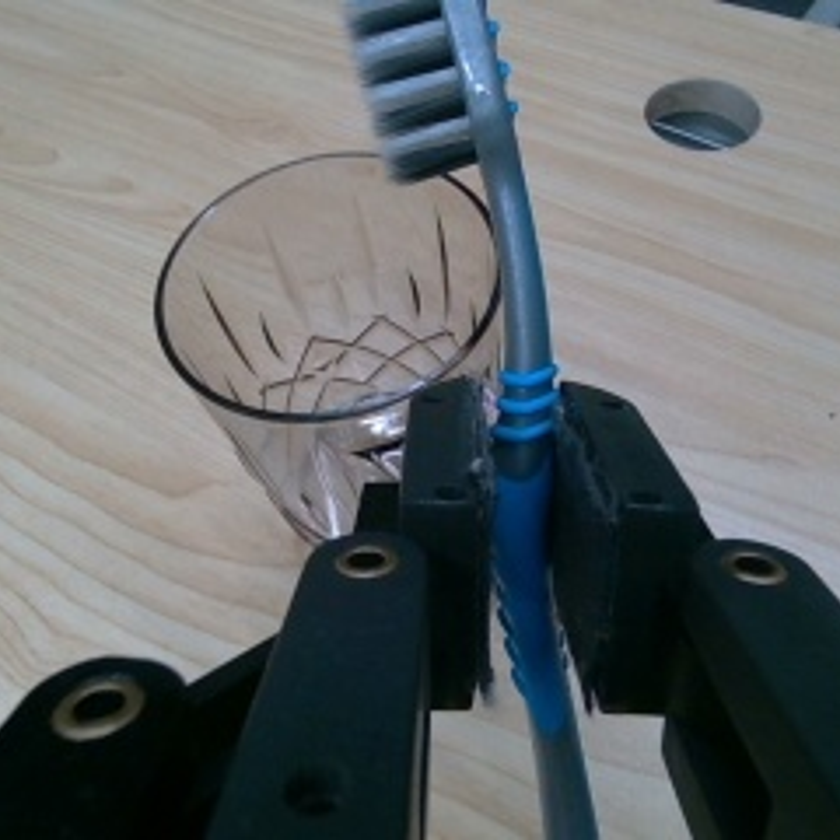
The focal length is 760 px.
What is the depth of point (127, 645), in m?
0.23
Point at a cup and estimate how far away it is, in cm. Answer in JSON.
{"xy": [327, 288], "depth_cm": 22.0}
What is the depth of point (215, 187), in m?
0.34
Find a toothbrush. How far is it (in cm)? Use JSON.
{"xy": [432, 68], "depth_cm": 9.1}
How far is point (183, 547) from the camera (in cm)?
24.5
